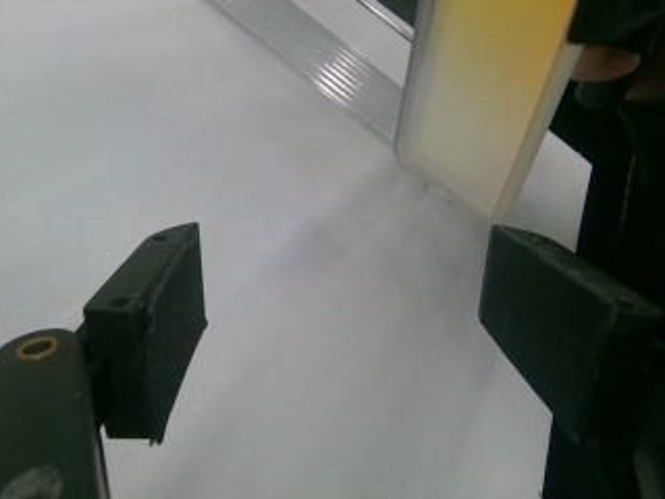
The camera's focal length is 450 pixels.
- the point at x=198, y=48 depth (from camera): 0.309 m
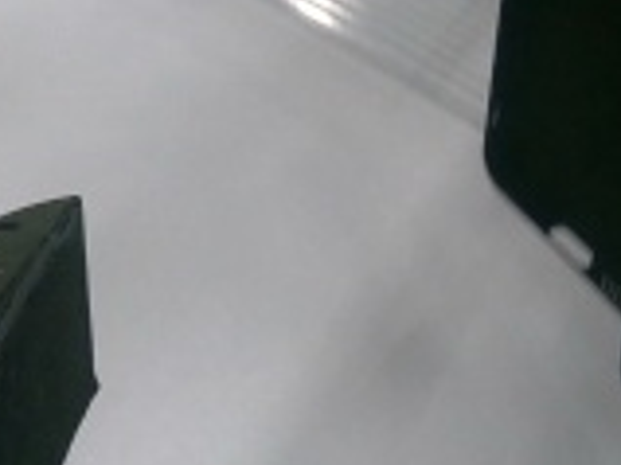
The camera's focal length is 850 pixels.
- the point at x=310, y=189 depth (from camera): 0.298 m
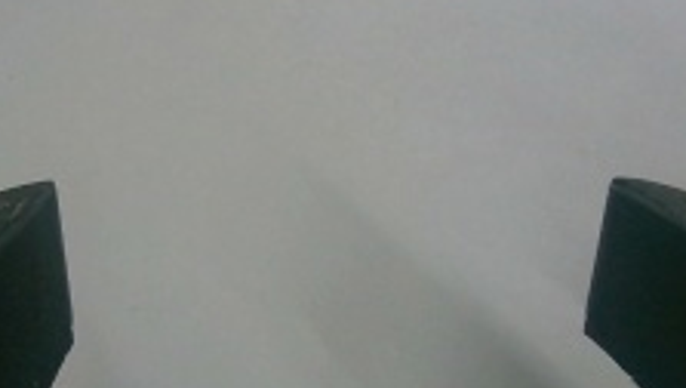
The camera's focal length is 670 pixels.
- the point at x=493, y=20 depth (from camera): 0.184 m
